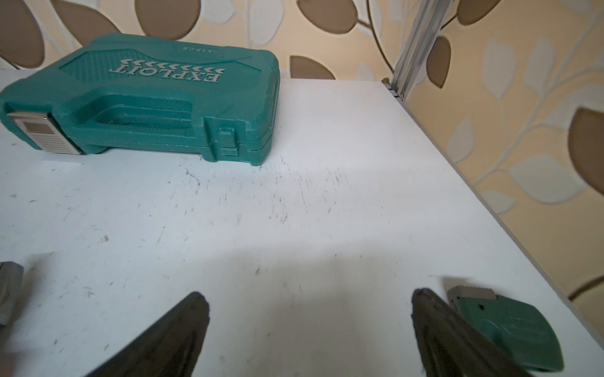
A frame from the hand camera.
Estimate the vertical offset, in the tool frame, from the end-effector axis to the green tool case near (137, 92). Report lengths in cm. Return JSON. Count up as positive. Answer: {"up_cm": 7.0}
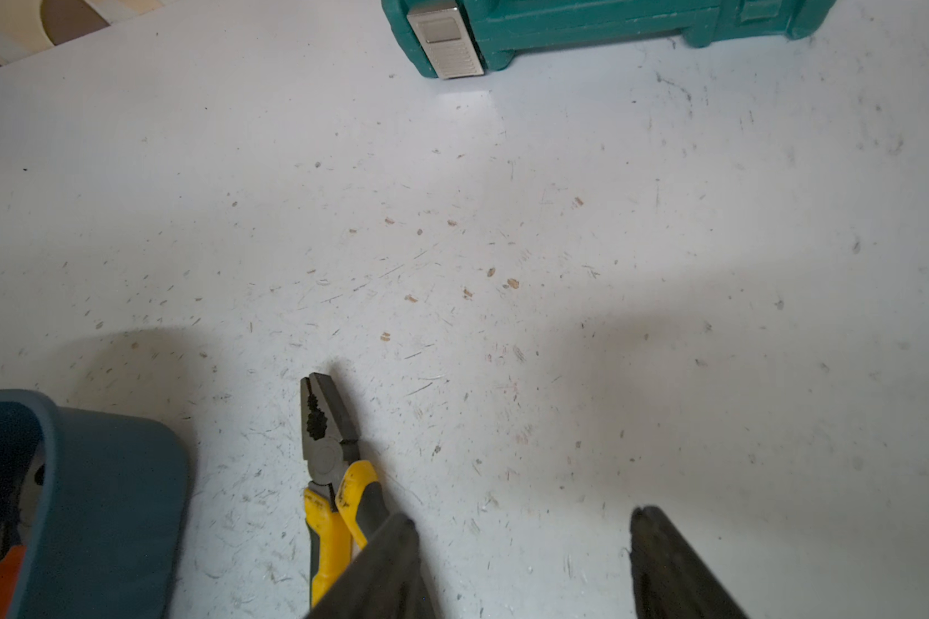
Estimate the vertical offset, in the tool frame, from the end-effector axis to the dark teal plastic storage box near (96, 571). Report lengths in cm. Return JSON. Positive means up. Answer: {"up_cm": -7.7}
